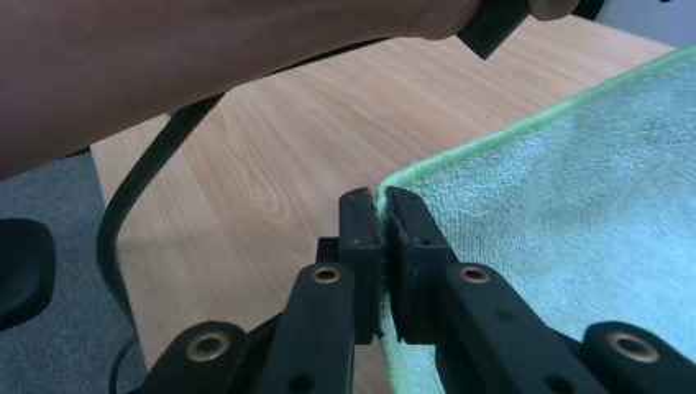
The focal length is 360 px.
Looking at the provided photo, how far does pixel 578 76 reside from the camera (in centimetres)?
37.1

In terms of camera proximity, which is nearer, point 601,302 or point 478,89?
point 601,302

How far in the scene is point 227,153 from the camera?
291 millimetres

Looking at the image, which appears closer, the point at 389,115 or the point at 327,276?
the point at 327,276

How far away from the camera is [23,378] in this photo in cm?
77.6

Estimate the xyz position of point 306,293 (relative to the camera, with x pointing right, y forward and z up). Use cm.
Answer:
(-0.8, 6.7, -1.8)

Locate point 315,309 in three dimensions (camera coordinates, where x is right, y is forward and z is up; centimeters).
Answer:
(-0.5, 6.2, -1.9)

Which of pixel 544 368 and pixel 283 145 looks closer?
pixel 544 368

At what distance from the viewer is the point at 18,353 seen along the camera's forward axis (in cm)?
81.2

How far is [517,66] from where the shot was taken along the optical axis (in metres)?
0.39

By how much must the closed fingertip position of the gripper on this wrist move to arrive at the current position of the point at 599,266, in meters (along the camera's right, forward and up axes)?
(0.135, 0.088, -0.031)

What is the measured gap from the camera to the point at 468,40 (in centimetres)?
14.9

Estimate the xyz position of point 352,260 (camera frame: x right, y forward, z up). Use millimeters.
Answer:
(1, 79, -14)

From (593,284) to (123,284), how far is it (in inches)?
10.64

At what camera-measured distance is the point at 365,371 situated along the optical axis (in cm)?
17.3

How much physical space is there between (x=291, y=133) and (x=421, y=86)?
146mm

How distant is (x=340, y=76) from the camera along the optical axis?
1.240ft

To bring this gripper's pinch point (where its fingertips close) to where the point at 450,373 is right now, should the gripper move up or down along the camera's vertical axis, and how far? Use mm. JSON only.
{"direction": "down", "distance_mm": 26}

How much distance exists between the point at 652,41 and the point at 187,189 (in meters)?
0.55

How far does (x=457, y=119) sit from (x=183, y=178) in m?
0.24

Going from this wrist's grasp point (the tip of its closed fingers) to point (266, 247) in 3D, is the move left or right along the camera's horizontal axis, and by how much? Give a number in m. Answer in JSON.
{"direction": "left", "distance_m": 0.059}

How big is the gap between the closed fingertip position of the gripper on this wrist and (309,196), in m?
0.15

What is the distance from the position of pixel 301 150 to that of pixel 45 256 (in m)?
0.20

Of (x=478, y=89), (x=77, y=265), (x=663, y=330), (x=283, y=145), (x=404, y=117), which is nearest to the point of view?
(x=663, y=330)

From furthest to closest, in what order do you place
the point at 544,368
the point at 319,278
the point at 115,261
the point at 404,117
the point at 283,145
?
the point at 404,117 > the point at 283,145 > the point at 115,261 > the point at 319,278 > the point at 544,368

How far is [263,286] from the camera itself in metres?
0.21

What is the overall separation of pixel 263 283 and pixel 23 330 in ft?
3.30
